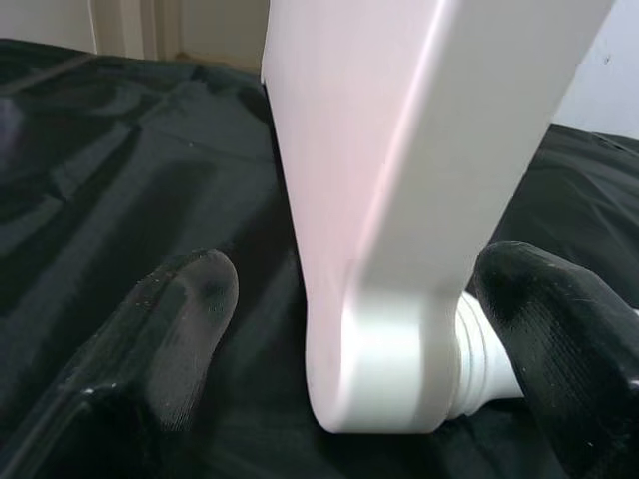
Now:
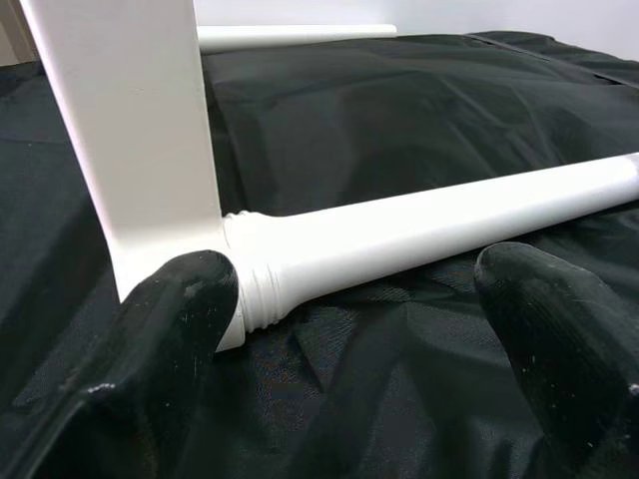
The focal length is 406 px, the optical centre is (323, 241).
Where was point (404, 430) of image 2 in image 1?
out of view
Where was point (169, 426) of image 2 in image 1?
on the gripper
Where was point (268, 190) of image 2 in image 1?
hidden
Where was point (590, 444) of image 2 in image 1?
on the gripper
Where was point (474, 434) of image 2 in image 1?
out of view
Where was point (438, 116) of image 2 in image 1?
[592, 218]
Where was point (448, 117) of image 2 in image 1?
[603, 222]
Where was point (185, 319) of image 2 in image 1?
on the gripper
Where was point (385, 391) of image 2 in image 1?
out of view
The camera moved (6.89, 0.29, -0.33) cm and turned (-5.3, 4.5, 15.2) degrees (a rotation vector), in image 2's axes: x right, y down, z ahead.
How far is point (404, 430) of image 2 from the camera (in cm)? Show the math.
Same point in image 1: out of view, so can't triangulate
Depth ≈ 11.6 cm
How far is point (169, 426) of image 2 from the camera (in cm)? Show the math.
Same point in image 1: it moves with the camera, so can't triangulate
Depth ≈ 6.5 cm
